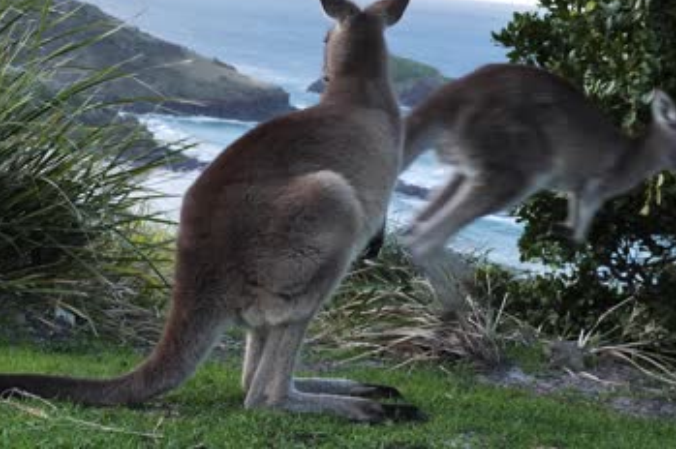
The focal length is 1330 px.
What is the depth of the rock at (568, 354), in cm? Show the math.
Edge pixels: (546, 356), (585, 356)
Physical size: about 25.3 cm
Size in the image = 585 - 546 = 39 px
Depth = focal length * physical size / size in the image = 1330 * 25.3 / 39 = 862.8 cm
